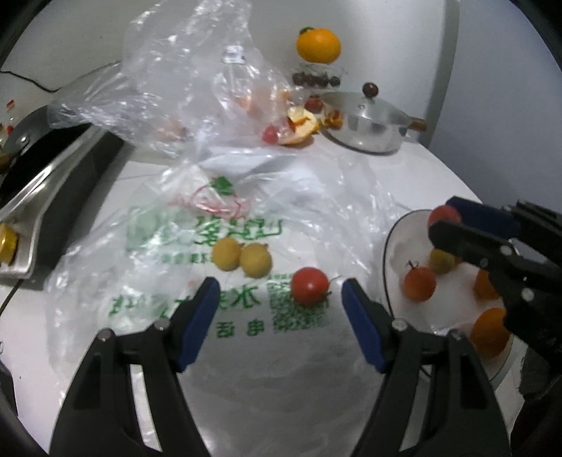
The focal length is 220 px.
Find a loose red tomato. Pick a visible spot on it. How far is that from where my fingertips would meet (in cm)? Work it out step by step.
Where the fingertips would meet: pixel (278, 283), depth ≈ 13.1 cm
Loose red tomato: pixel (310, 285), depth ≈ 14.1 cm
Forward = object depth − fingertip depth = 14.1 − 13.1 = 1.0 cm
Right of the fingertips ≈ 2.1 cm
Down from the fingertips ≈ 0.5 cm
Distance = √(forward² + right² + down²) = √(1.0² + 2.1² + 0.5²) = 2.4 cm
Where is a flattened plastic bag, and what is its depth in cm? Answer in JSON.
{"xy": [176, 277], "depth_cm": 16.3}
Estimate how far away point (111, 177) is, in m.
0.263
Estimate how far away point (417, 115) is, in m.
0.620
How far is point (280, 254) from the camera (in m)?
0.184
